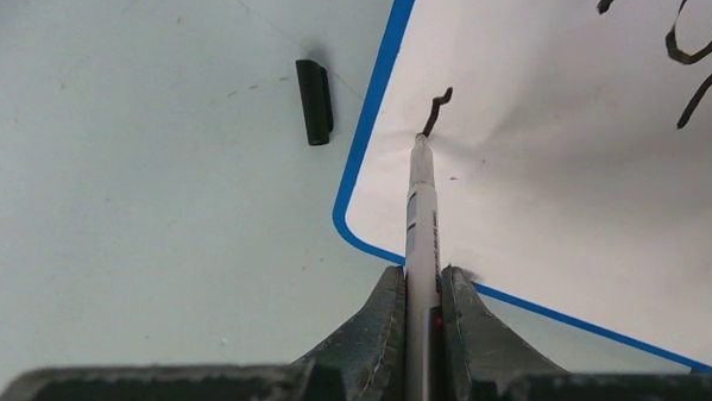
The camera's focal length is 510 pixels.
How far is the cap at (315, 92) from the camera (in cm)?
25.2
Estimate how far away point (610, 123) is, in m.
0.172
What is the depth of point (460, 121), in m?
0.181
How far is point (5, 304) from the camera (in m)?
0.243
